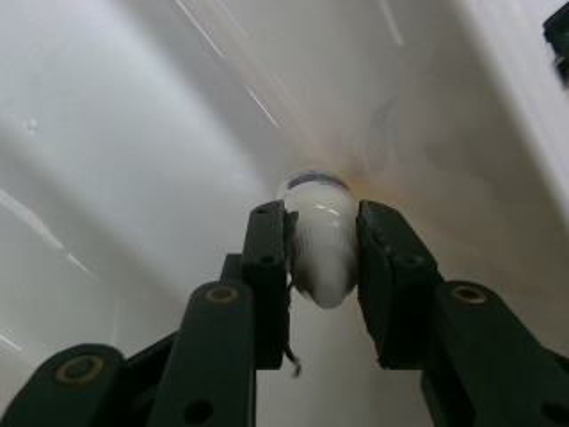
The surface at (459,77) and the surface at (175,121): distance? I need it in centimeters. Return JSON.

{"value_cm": 11.7}

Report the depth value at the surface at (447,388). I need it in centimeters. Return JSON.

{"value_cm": 6.8}

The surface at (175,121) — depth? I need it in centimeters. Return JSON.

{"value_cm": 16.0}

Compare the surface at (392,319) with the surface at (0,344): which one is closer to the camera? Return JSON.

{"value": "surface at (392,319)"}

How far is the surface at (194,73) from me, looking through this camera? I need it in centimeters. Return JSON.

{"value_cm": 15.7}

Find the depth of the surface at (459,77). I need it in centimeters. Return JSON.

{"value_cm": 15.4}

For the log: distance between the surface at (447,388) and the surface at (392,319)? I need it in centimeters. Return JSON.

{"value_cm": 1.5}

